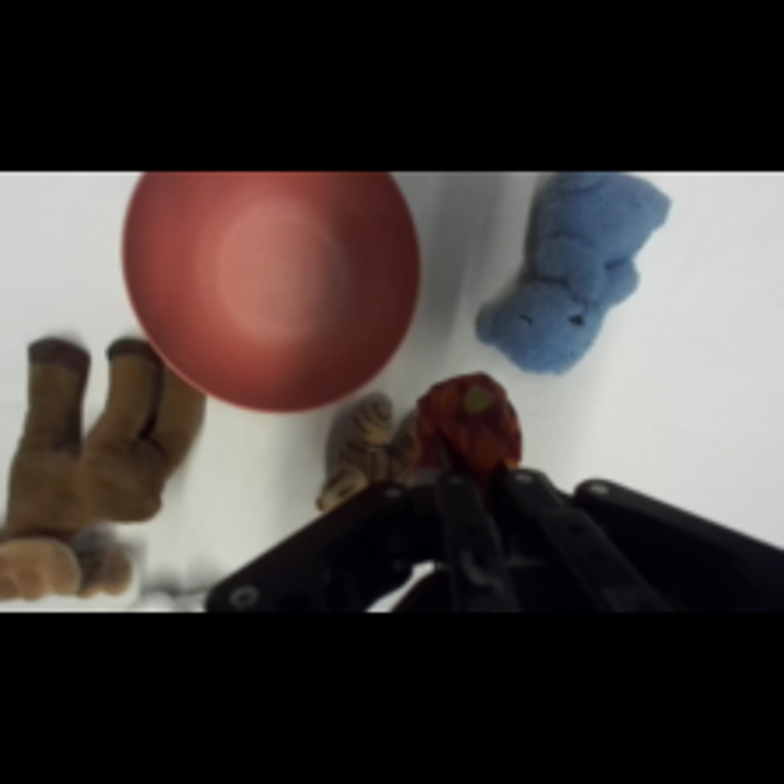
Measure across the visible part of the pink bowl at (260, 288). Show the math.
Physical span ~ 17.7 cm
Edge pixels: (131, 292), (418, 292)
Span in pixels = 418 - 131 = 287 px
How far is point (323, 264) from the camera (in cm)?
31.4
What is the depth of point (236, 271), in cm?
30.9
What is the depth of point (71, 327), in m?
0.31
